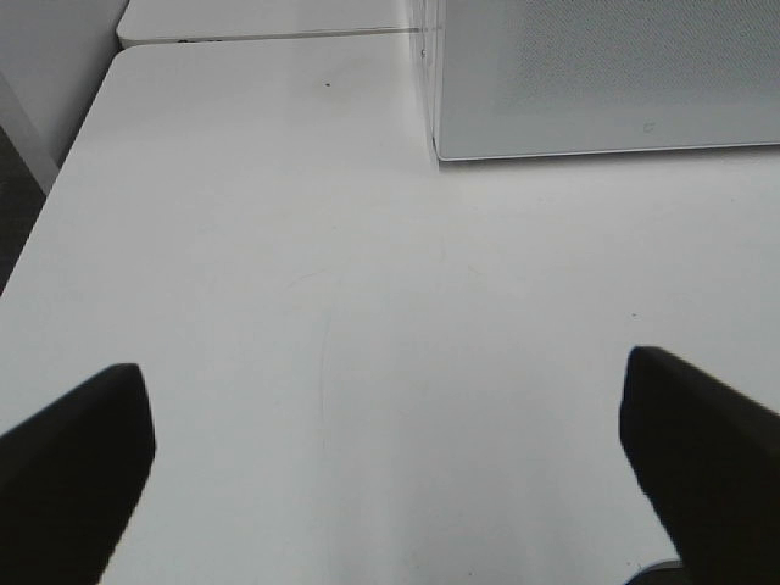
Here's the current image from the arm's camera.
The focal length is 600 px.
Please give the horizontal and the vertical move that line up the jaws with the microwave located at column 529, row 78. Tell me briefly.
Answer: Adjust 11.9 cm right and 4.1 cm up.
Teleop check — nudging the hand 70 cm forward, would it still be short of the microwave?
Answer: No
